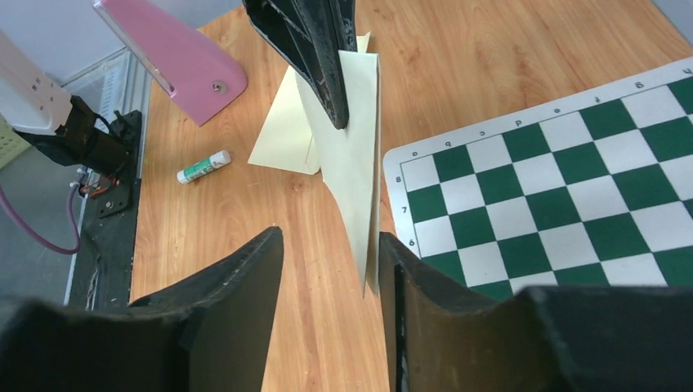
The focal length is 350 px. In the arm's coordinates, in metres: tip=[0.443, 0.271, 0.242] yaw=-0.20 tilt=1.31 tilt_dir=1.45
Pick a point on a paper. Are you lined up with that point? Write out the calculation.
Paper: at (284, 151)
Where the gripper would land if lowered vertically: (411, 300)
Gap right in the picture ≈ -0.154 m
Gap up in the picture ≈ 0.202 m
Picture right, in the arm's axes = (cos(yaw), sin(yaw)) = (cos(-0.20), sin(-0.20)) = (0.980, -0.199)
Picture up, in the arm's axes = (-sin(yaw), cos(yaw)) = (0.199, 0.980)
Move = gap right * picture right + gap up * picture up = -0.154 * (0.980, -0.199) + 0.202 * (0.199, 0.980) = (-0.111, 0.229) m
New position = tip + move = (0.443, 0.271) + (-0.111, 0.229) = (0.332, 0.500) m
Length of the move = sqrt((-0.111)^2 + 0.229^2) = 0.254 m
Lined up (within 0.02 m)? 0.254 >= 0.02, so no
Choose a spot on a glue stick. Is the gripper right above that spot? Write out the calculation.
Glue stick: at (207, 165)
Where the gripper would land if lowered vertically: (411, 300)
Gap right in the picture ≈ -0.270 m
Gap up in the picture ≈ 0.196 m
Picture right, in the arm's axes = (cos(yaw), sin(yaw)) = (cos(-0.20), sin(-0.20)) = (0.980, -0.199)
Picture up, in the arm's axes = (-sin(yaw), cos(yaw)) = (0.199, 0.980)
Move = gap right * picture right + gap up * picture up = -0.270 * (0.980, -0.199) + 0.196 * (0.199, 0.980) = (-0.226, 0.246) m
New position = tip + move = (0.443, 0.271) + (-0.226, 0.246) = (0.217, 0.517) m
Length of the move = sqrt((-0.226)^2 + 0.246^2) = 0.334 m
Lined up (within 0.02 m)? 0.334 >= 0.02, so no
